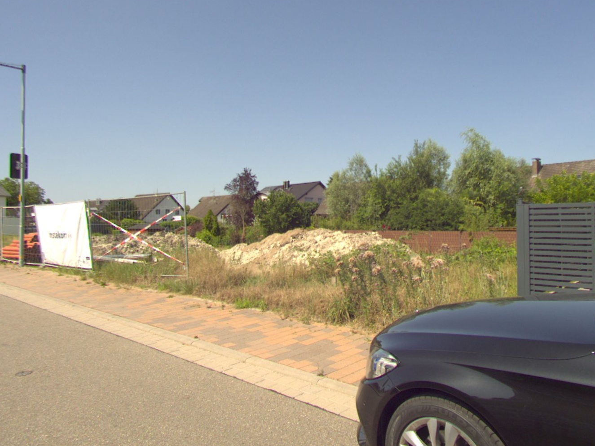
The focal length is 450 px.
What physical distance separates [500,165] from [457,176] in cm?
385

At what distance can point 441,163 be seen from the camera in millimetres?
43926

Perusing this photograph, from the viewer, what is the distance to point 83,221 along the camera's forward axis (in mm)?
11967

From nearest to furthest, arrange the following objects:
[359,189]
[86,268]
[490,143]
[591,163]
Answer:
1. [86,268]
2. [490,143]
3. [359,189]
4. [591,163]

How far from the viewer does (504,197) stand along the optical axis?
35645mm

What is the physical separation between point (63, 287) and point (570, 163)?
174ft

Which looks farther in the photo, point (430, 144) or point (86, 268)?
point (430, 144)

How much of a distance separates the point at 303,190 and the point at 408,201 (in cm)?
4184

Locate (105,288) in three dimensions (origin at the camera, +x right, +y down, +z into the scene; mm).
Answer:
(-4158, 1383, 10025)

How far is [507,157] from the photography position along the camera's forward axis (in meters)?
37.0

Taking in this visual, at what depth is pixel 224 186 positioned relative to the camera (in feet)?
177

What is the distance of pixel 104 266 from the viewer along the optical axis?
11881 mm

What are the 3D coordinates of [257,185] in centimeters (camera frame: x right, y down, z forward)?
(-475, -440, 5459)

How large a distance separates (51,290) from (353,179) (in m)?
34.4

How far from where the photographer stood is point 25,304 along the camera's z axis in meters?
8.38

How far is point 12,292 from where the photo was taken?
9.98 meters

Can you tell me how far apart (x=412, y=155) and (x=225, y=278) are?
3514 cm

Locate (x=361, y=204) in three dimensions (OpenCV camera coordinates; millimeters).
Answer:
(6027, -1698, 41623)

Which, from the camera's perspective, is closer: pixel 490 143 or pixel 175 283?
pixel 175 283

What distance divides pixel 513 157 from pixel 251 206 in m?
28.5

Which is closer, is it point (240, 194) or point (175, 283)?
point (175, 283)

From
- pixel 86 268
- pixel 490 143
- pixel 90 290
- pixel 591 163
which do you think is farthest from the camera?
pixel 591 163

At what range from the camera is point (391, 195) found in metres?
39.4
